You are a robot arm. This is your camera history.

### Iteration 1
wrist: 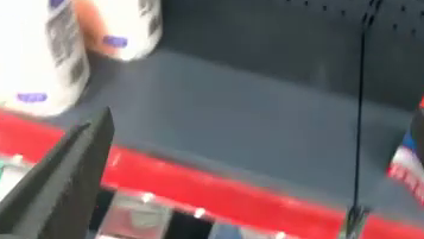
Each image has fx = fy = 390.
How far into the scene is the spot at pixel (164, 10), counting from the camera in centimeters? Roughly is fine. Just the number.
48

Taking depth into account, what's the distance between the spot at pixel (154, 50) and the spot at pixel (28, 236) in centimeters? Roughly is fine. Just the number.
36

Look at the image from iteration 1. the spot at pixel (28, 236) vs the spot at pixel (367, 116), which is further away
spot at pixel (367, 116)


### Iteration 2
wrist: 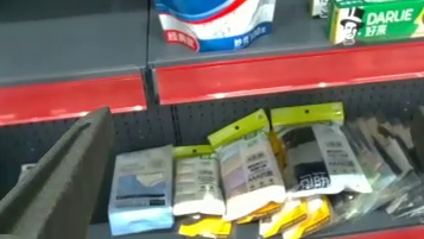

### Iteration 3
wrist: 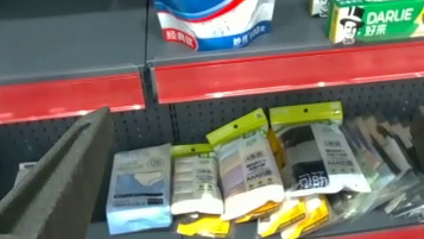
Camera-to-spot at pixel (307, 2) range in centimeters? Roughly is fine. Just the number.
51

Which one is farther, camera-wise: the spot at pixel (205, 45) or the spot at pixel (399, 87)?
spot at pixel (399, 87)

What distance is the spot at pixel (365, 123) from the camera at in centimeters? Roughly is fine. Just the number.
87

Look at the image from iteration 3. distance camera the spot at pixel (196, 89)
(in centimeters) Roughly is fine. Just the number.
42

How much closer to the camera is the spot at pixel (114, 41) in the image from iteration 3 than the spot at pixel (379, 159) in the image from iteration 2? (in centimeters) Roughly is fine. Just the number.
33

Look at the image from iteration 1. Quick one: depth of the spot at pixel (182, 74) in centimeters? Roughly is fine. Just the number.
40

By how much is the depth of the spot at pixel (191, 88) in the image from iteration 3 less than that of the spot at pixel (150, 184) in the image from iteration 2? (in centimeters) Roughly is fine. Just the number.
36

